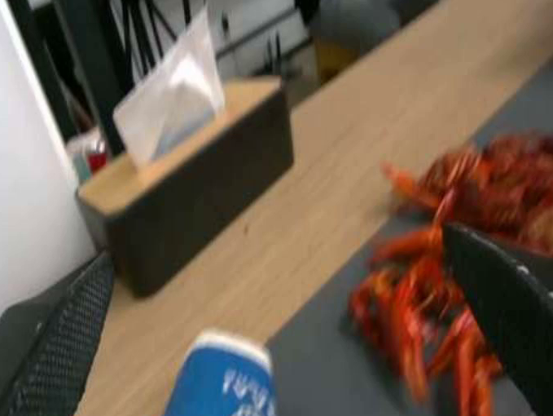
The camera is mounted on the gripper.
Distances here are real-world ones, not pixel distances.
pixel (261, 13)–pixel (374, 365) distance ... 108 inches
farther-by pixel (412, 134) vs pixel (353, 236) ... 4 inches
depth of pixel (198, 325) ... 14 inches
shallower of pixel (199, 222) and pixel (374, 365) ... pixel (374, 365)
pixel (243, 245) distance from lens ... 16 inches
